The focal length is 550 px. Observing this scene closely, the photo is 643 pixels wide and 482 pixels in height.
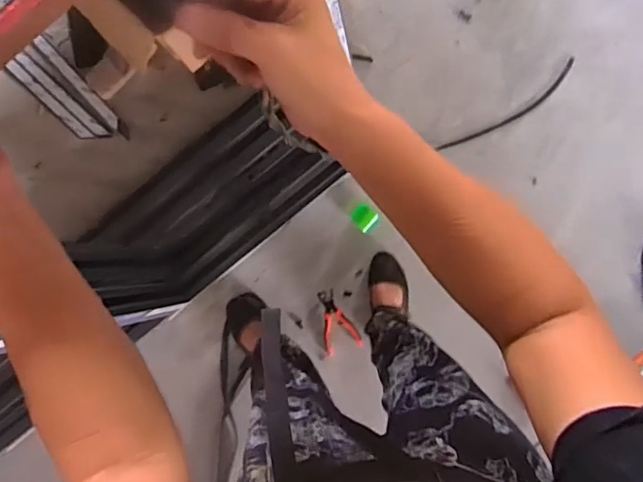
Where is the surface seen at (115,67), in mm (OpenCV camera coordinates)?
(-545, -461, 1422)

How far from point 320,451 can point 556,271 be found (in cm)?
34.5

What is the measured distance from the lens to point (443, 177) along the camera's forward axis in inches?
14.51

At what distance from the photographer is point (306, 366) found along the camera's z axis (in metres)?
1.243

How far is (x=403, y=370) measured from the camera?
2.817 feet

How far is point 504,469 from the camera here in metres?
0.545

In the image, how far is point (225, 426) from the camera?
4.768ft

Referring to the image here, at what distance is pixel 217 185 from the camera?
1424 mm

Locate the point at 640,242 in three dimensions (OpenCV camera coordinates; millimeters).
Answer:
(770, 3, 1396)

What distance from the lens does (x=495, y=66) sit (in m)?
1.426

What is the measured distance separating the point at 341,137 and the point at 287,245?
1125mm

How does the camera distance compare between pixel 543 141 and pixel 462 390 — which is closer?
pixel 462 390

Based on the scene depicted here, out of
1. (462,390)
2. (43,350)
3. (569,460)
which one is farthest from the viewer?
(462,390)

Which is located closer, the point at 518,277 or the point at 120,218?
the point at 518,277

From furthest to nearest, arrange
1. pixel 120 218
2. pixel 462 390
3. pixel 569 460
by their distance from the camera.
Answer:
1. pixel 120 218
2. pixel 462 390
3. pixel 569 460

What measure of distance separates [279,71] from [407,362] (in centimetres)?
63.7

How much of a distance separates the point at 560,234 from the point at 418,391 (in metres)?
0.877

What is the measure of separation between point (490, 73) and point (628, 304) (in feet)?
2.169

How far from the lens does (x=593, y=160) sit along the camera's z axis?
141.9 centimetres

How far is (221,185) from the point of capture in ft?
4.685

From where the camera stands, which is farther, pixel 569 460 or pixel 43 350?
pixel 43 350

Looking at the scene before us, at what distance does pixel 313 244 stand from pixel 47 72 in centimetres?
84.5

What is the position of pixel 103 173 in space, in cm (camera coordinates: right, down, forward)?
(-59.4, -18.3, 146.7)
